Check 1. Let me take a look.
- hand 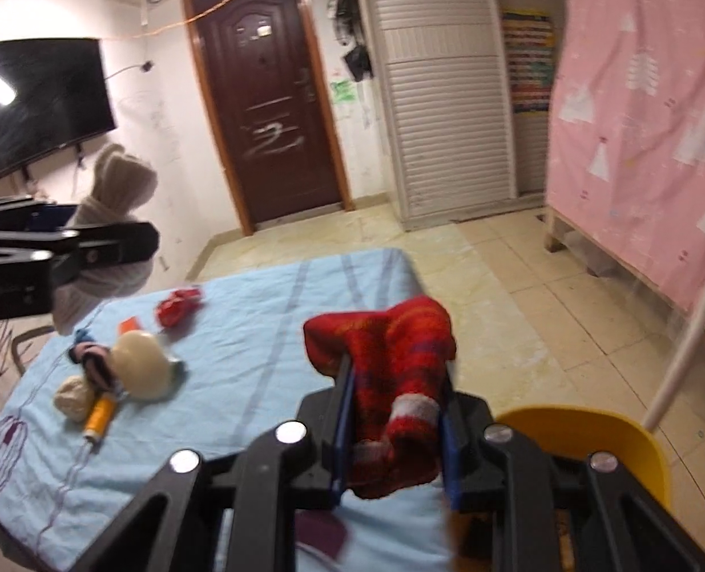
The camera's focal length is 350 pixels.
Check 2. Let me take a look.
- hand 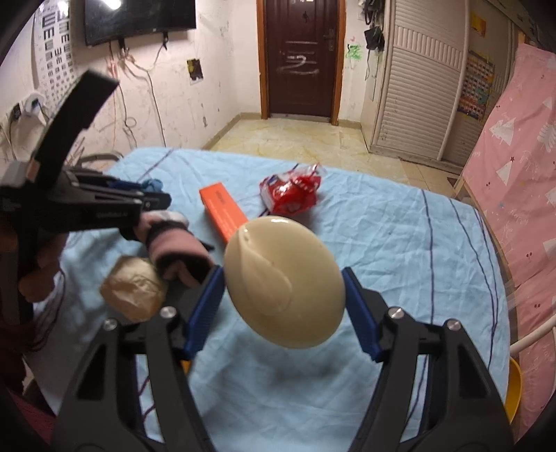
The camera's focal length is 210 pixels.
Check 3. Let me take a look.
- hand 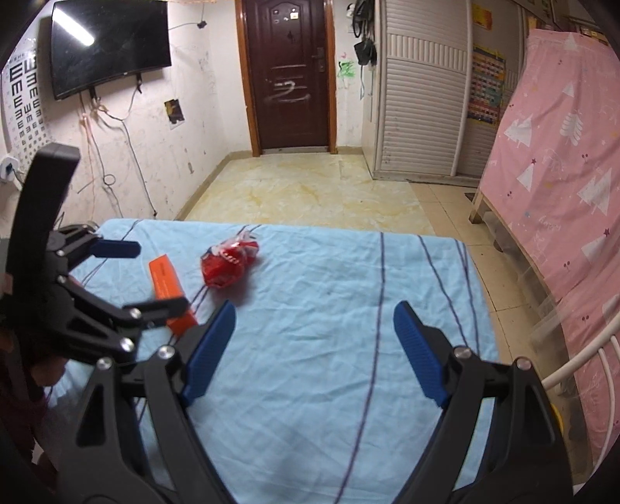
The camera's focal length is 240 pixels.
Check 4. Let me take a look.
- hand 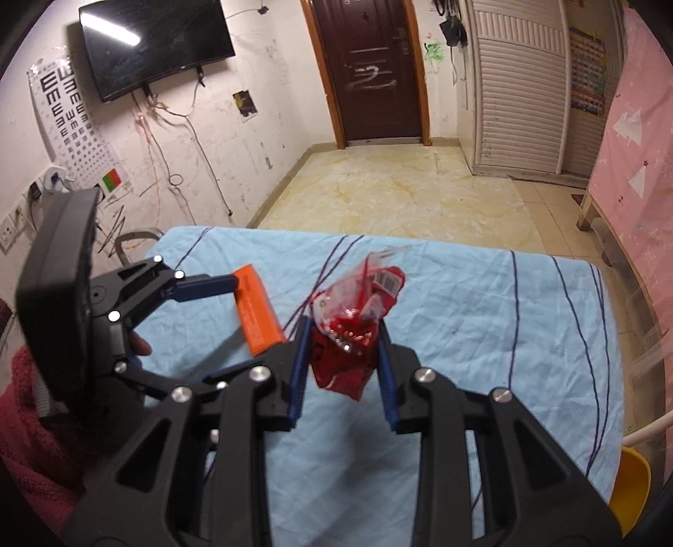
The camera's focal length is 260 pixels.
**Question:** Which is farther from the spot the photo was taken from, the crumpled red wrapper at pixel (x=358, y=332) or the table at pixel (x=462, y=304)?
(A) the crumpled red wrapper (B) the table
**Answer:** B

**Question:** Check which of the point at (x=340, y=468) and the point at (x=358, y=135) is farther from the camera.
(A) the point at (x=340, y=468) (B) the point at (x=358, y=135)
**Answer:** B

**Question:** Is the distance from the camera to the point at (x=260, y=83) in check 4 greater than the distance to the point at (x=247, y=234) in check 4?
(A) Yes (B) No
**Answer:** A

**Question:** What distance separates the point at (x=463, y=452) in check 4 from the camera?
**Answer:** 4 centimetres

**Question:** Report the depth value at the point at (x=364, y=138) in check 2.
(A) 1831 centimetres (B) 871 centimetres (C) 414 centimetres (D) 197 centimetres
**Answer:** D

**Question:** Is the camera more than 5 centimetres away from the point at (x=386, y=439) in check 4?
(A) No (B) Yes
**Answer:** B

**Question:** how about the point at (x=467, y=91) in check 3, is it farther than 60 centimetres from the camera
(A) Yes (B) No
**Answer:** A

